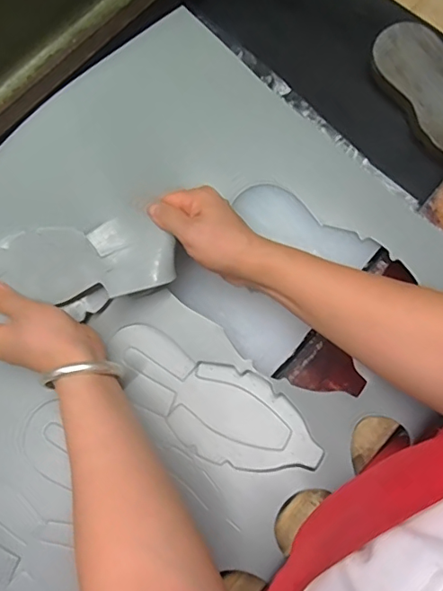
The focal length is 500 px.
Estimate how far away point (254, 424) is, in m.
0.432
